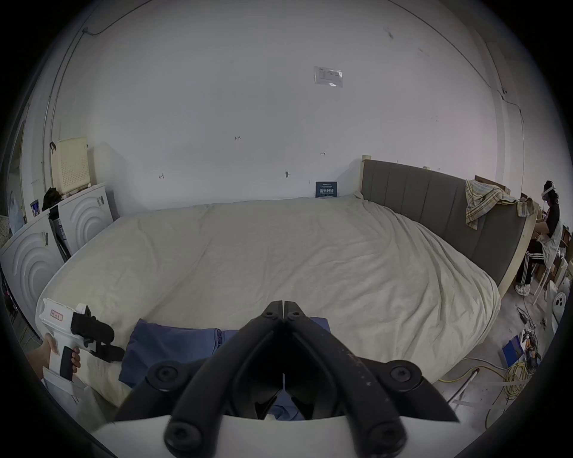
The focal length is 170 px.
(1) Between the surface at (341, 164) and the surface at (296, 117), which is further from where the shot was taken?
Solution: the surface at (341, 164)
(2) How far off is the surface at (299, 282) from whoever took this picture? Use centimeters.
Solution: ~43.2 cm
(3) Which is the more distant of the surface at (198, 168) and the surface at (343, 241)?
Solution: the surface at (198, 168)
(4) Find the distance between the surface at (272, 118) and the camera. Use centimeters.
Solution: ~100.4 cm
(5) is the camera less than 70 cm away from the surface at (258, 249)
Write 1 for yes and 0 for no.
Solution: 1
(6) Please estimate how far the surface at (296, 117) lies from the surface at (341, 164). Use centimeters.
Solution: ~49.0 cm
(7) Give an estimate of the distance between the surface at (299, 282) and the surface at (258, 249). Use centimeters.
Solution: ~21.1 cm
